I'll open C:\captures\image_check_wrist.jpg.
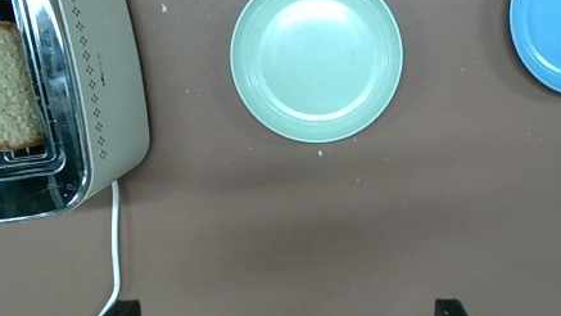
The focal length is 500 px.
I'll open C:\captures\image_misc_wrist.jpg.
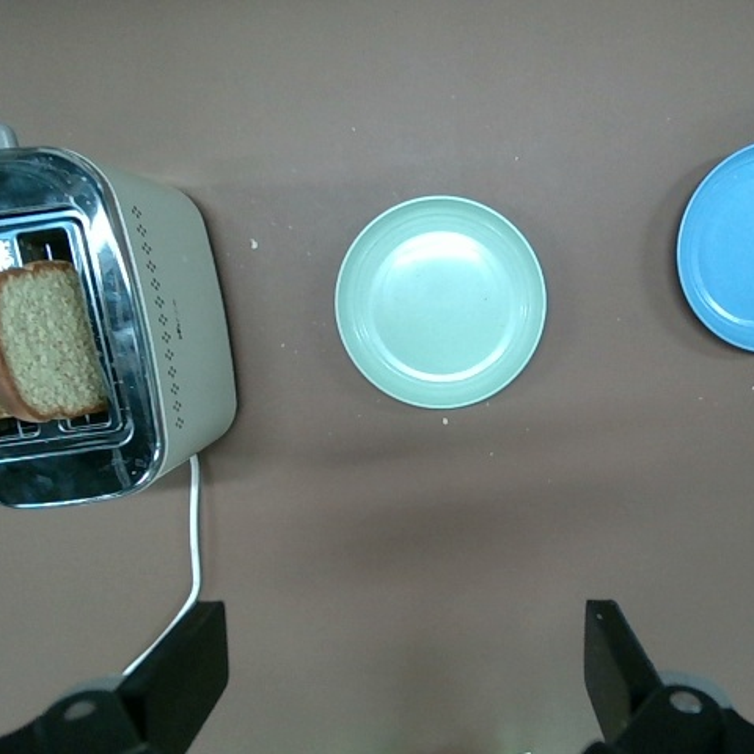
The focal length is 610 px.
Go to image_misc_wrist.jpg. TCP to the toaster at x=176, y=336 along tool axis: 316 mm
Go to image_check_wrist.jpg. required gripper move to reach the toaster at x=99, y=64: Left 203 mm; up 90 mm; forward 320 mm
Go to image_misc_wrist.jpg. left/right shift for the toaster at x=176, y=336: Left 201 mm
